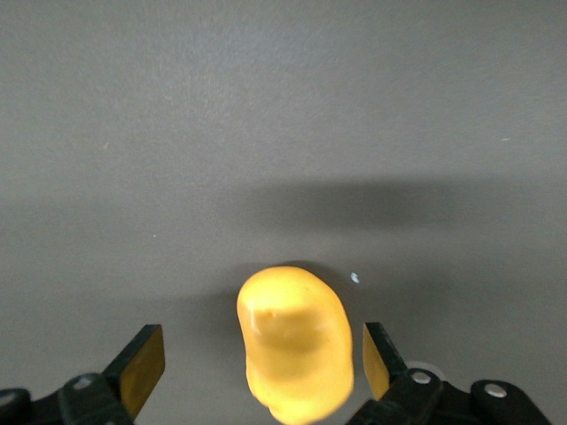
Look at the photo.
- direct distance the potato at (295, 345)–the spot at (551, 382): 178 mm
- distance the spot at (98, 197) to the spot at (367, 30): 186 mm
- 3D distance between the spot at (205, 226) and the spot at (421, 93): 147 mm
- viewer distance to the spot at (301, 19): 187 mm
- the spot at (551, 382) camera distance: 221 mm
